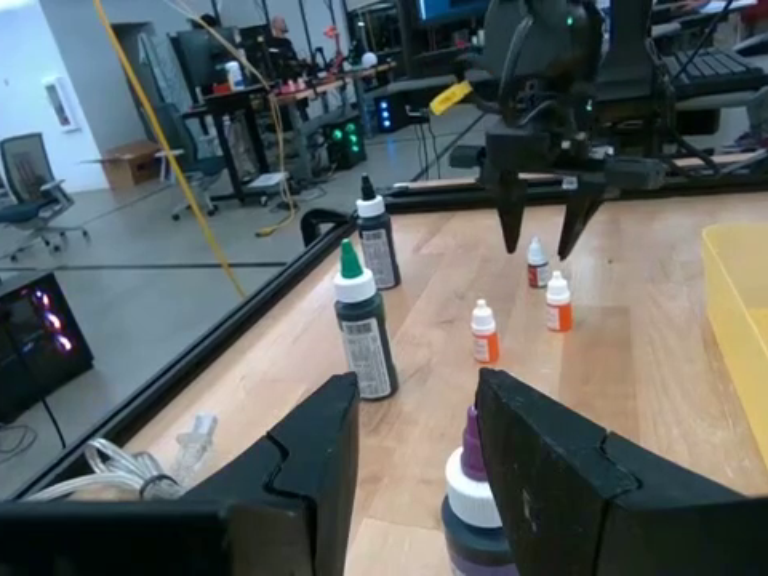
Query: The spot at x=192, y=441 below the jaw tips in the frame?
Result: Yes.
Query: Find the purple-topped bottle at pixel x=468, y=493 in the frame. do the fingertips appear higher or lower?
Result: The fingertips are higher in the frame.
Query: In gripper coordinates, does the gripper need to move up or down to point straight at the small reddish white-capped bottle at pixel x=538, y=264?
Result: Shift down.
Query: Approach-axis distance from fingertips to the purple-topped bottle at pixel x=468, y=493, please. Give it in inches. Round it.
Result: It's 3 in.
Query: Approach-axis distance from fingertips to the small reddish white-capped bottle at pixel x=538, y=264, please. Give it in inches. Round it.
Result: It's 15 in.
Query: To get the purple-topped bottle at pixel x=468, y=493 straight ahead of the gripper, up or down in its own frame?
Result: Move the gripper down.
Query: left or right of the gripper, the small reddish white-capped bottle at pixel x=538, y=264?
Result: Right, as far as I can tell.
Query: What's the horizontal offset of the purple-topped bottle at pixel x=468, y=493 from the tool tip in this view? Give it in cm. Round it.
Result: It's 3 cm right.
